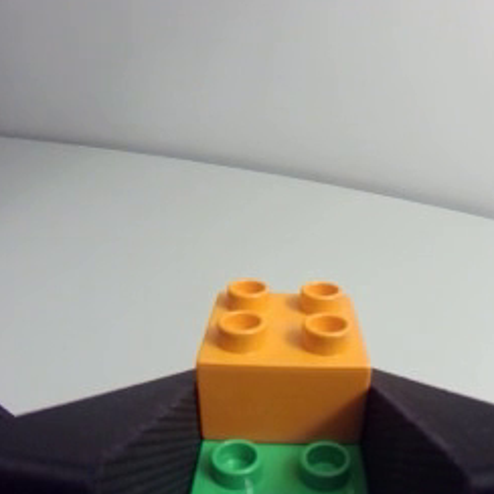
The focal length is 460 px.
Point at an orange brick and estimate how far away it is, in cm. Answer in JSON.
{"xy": [280, 355], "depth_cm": 8.6}
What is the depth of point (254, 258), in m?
0.550
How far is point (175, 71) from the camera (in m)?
0.684
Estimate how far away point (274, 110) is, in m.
0.679
